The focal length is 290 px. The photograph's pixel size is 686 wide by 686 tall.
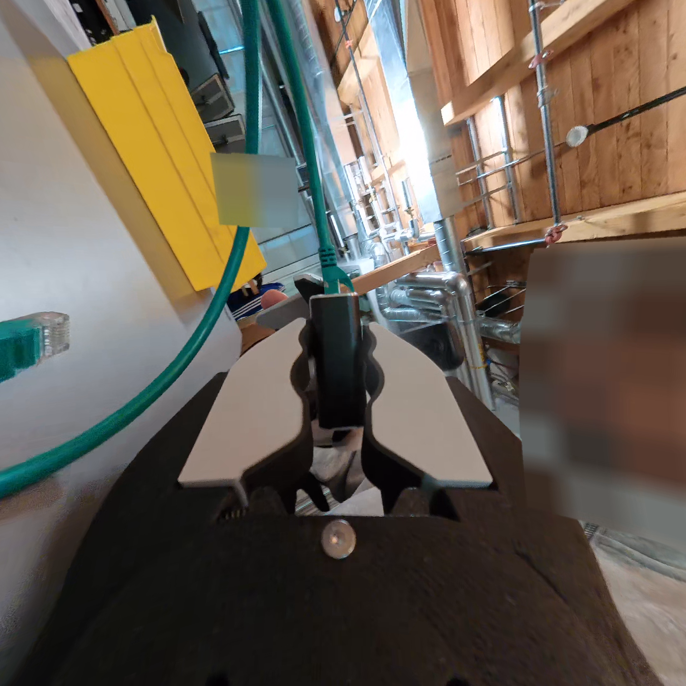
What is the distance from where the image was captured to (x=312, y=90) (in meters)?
4.29

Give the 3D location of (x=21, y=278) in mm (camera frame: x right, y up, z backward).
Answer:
(-118, 24, -105)

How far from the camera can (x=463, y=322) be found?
9.271 feet

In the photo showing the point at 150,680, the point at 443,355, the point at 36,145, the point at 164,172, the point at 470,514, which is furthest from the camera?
the point at 164,172

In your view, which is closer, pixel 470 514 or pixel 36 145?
pixel 470 514

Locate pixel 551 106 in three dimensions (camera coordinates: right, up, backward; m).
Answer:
(1.624, 1.841, -2.242)

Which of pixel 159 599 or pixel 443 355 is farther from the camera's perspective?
pixel 443 355

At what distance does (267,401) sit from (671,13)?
9.727 feet

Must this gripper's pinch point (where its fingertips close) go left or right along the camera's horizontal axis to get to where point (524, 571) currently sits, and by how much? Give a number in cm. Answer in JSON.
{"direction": "right", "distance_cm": 3.0}

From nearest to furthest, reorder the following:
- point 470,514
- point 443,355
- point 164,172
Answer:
point 470,514
point 443,355
point 164,172

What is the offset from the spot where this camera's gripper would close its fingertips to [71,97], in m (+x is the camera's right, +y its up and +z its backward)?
(-0.249, 0.218, -0.122)

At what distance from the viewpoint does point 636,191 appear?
6.643 ft

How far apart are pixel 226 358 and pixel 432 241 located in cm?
356.3

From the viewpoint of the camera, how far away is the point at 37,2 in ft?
1.00

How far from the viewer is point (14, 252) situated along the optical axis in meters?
0.11

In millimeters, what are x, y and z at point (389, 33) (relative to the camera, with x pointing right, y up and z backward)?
(366, 2444, -2275)

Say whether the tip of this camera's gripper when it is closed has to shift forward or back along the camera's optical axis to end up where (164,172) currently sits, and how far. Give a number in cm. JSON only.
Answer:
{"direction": "forward", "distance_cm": 20.2}

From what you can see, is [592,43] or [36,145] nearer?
[36,145]

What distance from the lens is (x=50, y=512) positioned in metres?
0.08

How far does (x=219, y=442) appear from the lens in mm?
71

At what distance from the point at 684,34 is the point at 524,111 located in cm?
96.9

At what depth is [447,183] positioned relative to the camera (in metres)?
2.61

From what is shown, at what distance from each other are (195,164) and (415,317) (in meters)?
3.84

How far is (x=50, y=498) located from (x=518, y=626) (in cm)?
11.1

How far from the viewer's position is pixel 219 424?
7.6 cm

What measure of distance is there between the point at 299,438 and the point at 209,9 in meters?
7.91

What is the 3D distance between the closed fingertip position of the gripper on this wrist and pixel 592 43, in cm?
309.9
